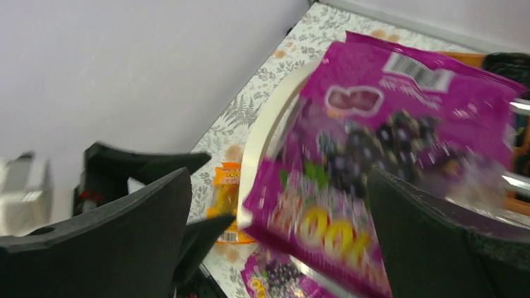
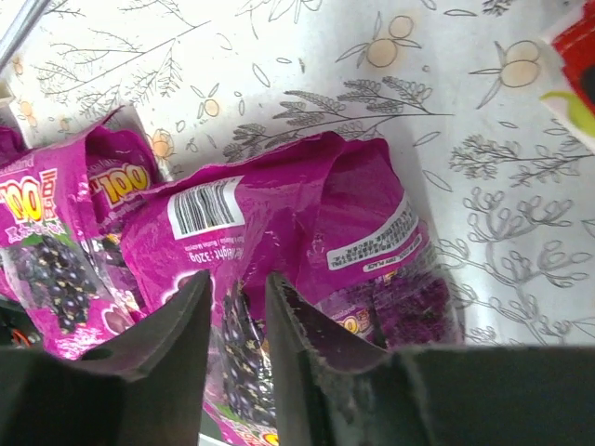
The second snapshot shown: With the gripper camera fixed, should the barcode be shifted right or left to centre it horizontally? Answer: right
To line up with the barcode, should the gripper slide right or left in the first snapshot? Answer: right
